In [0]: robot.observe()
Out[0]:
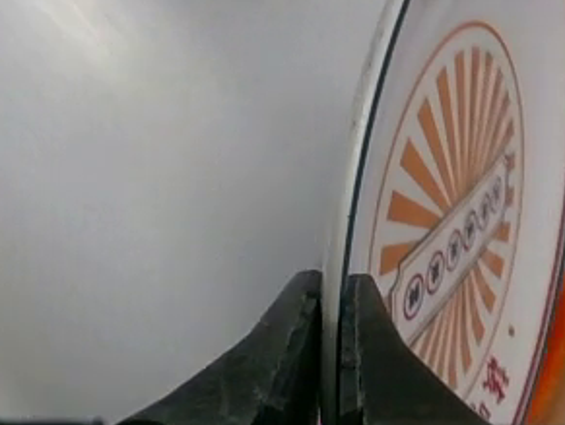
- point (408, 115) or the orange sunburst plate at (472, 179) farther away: the orange sunburst plate at (472, 179)
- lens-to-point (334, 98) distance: 47.6 cm
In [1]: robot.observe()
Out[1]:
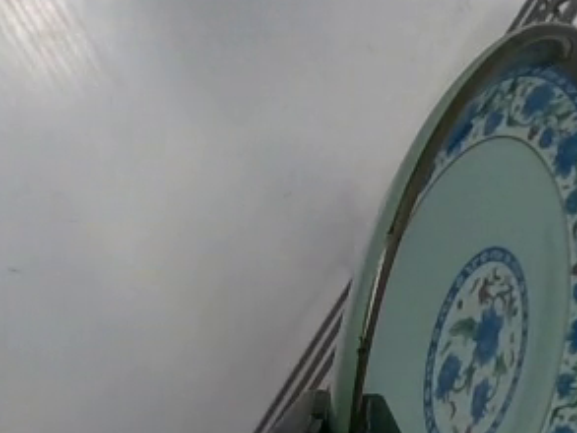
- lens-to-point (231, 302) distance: 40.8 cm
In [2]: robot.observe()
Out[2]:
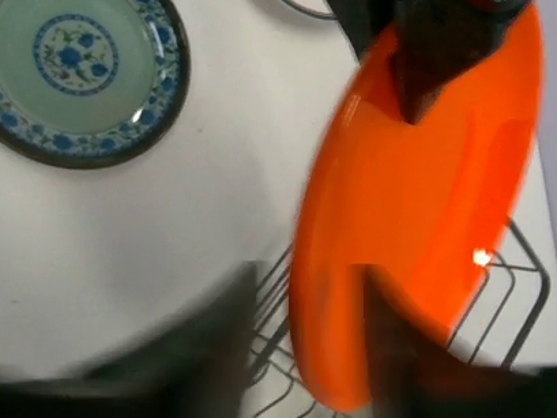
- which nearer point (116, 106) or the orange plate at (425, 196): the orange plate at (425, 196)
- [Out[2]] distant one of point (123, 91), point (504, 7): point (123, 91)
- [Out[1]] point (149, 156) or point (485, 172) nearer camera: point (485, 172)
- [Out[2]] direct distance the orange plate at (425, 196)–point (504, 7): 14.0 cm
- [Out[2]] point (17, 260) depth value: 37.9 cm
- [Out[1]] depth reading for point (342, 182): 41.9 cm
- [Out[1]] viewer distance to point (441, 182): 17.0 cm
